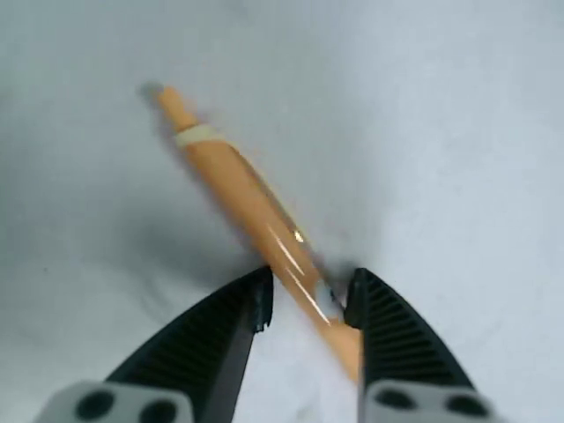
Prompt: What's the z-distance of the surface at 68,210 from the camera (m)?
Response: Depth: 0.122 m.

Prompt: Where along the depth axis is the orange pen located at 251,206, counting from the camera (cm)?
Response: The orange pen located at 251,206 sits about 12.6 cm away.

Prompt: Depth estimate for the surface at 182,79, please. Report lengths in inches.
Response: That's 4.6 in.

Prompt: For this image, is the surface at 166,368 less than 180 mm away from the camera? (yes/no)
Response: Yes.

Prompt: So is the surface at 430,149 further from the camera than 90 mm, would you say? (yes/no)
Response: Yes.

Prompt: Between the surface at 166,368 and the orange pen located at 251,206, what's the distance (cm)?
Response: I'd say 5.5 cm.

